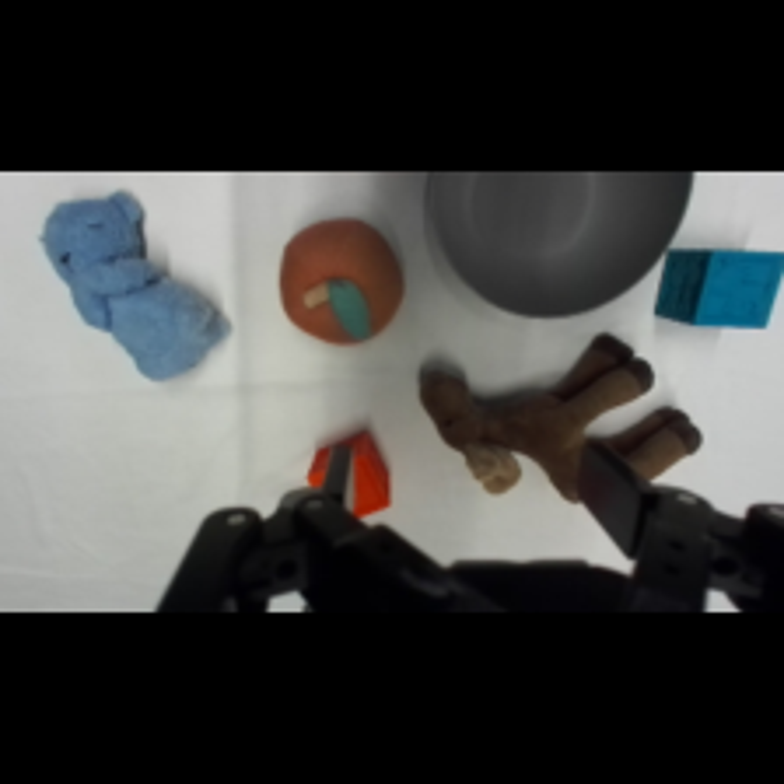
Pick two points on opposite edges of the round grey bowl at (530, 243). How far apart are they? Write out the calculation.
Actual span: about 16.1 cm
Opposite edges: (442, 245), (666, 245)
Span in the image = 666 - 442 = 224 px
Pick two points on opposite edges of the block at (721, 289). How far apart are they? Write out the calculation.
Actual span: about 5.5 cm
Opposite edges: (721, 253), (721, 327)
Span in the image = 327 - 253 = 74 px
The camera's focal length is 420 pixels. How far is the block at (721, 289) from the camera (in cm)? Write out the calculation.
Distance from the camera = focal length * actual span / span in the image = 420 * 5.5 / 74 = 31.2 cm
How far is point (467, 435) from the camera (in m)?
0.36
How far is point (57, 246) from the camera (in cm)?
32.0
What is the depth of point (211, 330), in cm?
36.1
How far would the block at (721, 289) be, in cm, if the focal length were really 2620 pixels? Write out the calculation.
Distance from the camera = focal length * actual span / span in the image = 2620 * 5.5 / 74 = 194.7 cm
